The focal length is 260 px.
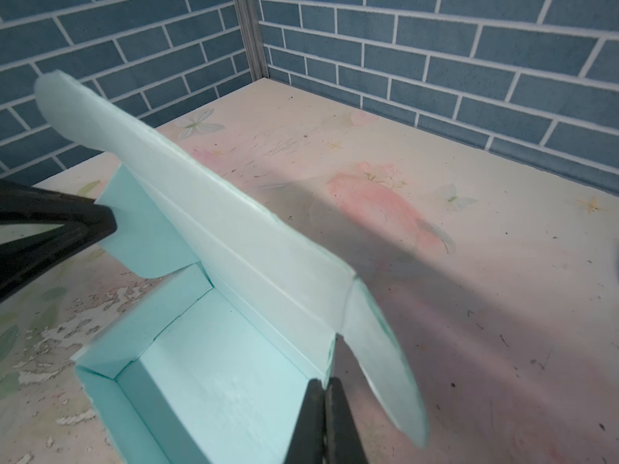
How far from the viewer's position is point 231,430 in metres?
0.189

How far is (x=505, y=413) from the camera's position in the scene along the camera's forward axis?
17.8 centimetres

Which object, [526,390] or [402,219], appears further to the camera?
[402,219]

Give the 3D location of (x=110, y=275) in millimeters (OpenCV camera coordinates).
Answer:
(-225, 47, 306)

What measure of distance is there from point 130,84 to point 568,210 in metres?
0.737

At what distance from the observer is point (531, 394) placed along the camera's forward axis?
184mm

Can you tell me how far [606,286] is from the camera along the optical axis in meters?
0.229

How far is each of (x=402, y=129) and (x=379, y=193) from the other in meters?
0.160

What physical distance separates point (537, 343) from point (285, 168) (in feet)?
1.145

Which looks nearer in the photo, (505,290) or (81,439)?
(81,439)

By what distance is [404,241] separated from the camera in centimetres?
28.9

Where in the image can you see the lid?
[224, 224]

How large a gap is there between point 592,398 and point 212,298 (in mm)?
314

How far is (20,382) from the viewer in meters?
0.238

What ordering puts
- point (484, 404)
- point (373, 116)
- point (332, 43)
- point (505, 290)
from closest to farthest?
point (484, 404)
point (505, 290)
point (373, 116)
point (332, 43)

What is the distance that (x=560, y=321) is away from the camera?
8.44 inches

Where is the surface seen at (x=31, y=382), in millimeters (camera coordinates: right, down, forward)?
(-244, 124, 237)

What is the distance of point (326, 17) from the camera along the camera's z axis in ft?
1.631
